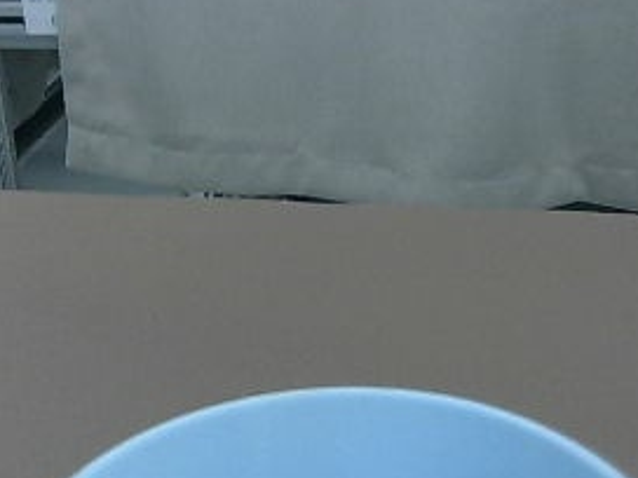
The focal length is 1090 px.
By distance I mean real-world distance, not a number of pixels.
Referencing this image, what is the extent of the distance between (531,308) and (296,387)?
104 mm

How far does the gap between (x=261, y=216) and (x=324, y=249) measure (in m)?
0.038

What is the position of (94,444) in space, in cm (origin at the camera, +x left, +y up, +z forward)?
(7.1, -6.5, 34.5)

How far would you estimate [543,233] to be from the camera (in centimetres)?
47.2

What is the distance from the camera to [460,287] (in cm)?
43.1

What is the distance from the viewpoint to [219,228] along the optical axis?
0.458 metres

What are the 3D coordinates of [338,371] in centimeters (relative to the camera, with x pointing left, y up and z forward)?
(-0.7, -4.6, 38.3)

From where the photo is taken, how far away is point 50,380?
36.9cm

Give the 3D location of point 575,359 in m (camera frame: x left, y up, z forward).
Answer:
(-0.091, -0.043, 0.397)

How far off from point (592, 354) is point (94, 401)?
0.177 metres

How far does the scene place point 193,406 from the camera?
0.363m

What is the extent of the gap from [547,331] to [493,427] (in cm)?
24.8

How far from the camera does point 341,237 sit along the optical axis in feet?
1.504

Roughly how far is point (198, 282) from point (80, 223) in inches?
2.57

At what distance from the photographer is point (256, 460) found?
174 millimetres

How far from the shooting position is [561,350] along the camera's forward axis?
0.402m

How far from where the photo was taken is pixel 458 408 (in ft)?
0.562

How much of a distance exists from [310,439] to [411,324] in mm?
236
